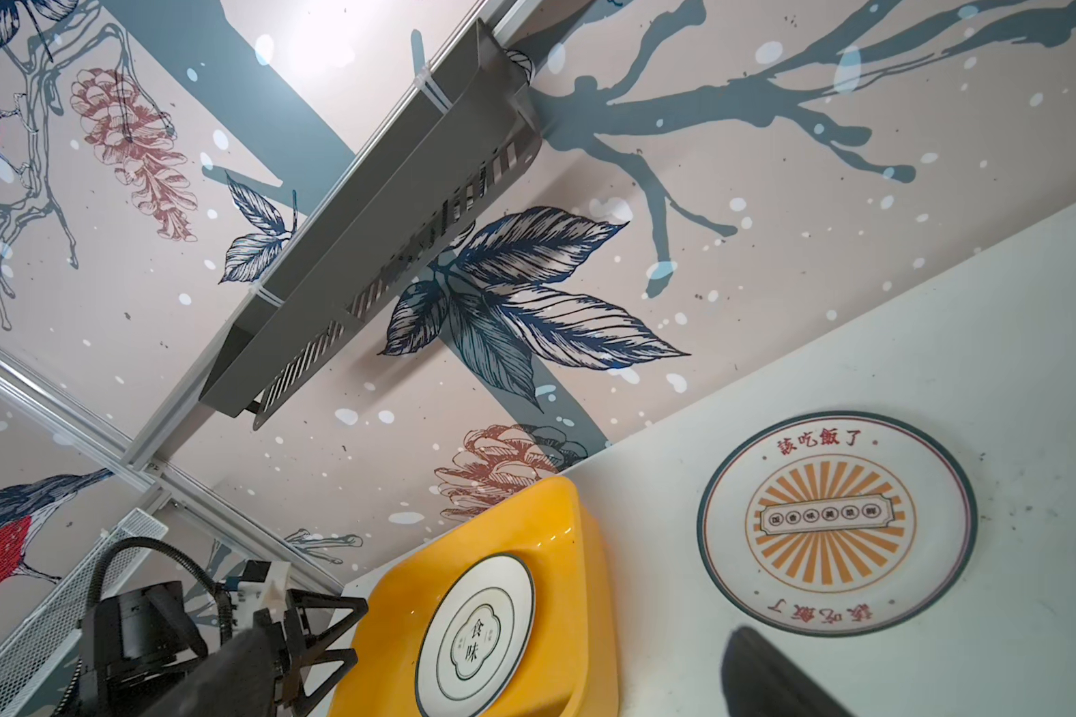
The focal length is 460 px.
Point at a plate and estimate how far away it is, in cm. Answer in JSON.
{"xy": [838, 505], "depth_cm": 35.0}
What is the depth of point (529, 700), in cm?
42.5
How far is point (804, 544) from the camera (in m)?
0.350
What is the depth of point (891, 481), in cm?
33.7
